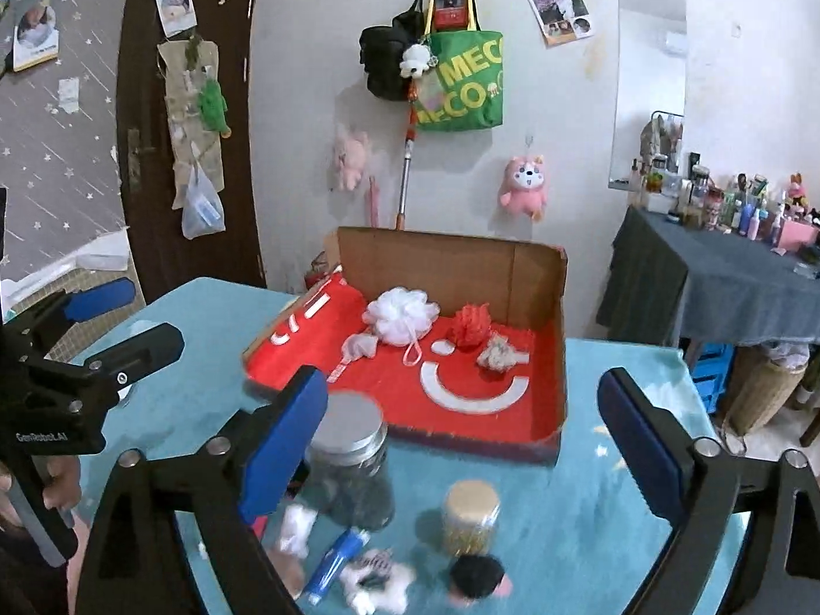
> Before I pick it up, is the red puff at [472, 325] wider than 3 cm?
Yes.
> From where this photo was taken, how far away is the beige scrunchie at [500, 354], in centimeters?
Roughly 43.2 cm from the viewpoint.
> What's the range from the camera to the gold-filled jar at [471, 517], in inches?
Estimated at 7.7 in.
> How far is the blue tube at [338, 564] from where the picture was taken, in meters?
0.193 m from the camera.
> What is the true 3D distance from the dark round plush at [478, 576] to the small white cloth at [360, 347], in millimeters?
The distance is about 330 mm.
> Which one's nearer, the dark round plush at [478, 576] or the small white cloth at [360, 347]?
That's the dark round plush.
